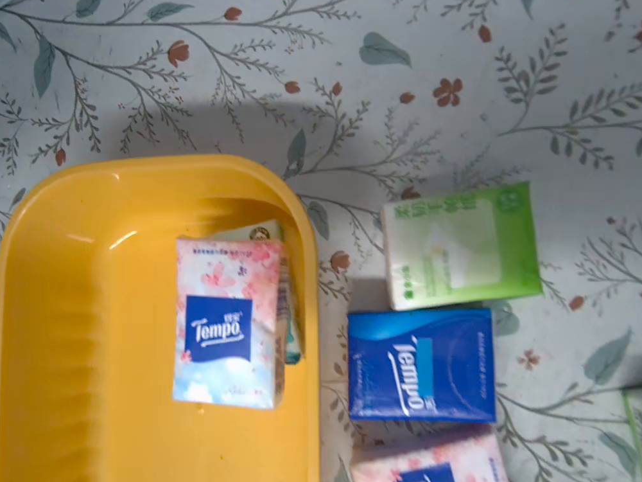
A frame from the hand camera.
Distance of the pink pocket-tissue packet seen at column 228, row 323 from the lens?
The camera is 19.8 cm from the pink pocket-tissue packet seen at column 228, row 323.
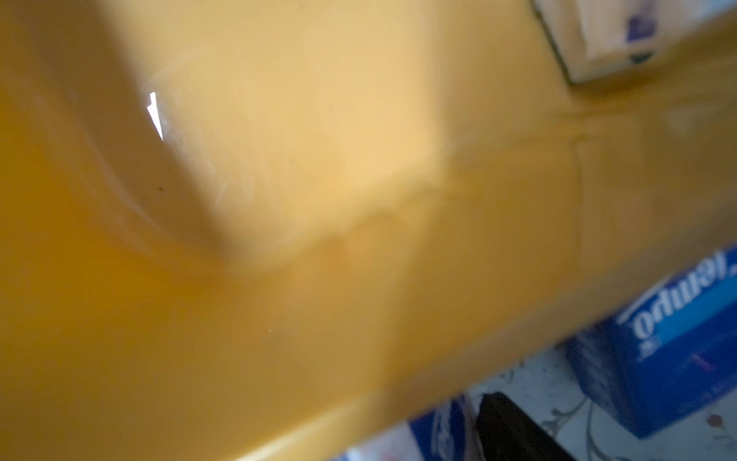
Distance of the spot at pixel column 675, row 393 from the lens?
The camera is 9.3 cm from the spot at pixel column 675, row 393.
